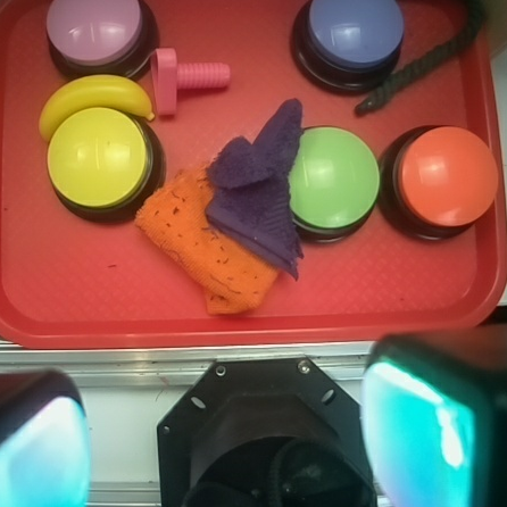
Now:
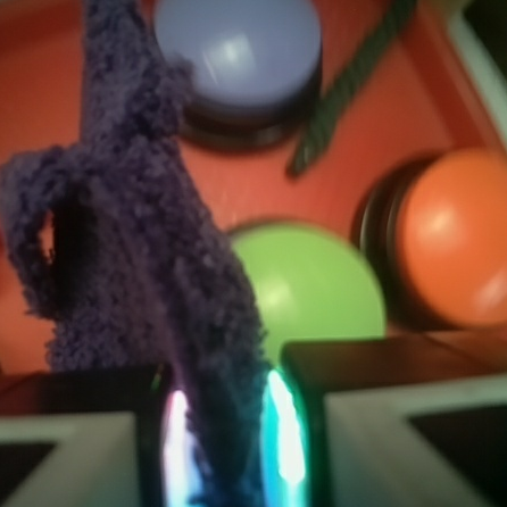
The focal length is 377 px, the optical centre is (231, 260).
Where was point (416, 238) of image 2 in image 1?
[409, 166]
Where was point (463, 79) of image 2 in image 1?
[487, 94]
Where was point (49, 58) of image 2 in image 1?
[243, 1]
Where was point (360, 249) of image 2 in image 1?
[380, 167]
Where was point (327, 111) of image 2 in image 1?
[391, 85]
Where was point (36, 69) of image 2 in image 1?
[234, 6]
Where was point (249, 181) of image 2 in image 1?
[331, 109]
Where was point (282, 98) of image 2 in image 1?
[366, 67]
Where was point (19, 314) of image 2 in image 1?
[185, 135]
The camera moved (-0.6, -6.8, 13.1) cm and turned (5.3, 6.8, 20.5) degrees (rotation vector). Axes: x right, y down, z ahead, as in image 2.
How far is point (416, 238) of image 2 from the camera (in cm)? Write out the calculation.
In image 1: (409, 166)
Lens distortion: small
Without the rotation = (409, 166) rotated by (-5.3, -6.8, -20.5) degrees = (320, 160)
Parallax in x = 320 - 416 = -96 px
Pixels from centre = 320 - 231 = 89 px
Depth = (focal length * move right - pixels from centre * move ahead) / parallax = (377 * (-0.6) - 89 * 13.1) / (-96) = (-226.2 - 1165.9) / (-96) = -1392.1 / (-96) = 14.5 cm
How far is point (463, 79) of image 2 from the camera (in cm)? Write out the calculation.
In image 1: (487, 94)
Lens distortion: too large to triangulate
Depth by eye ~ 18.7 cm
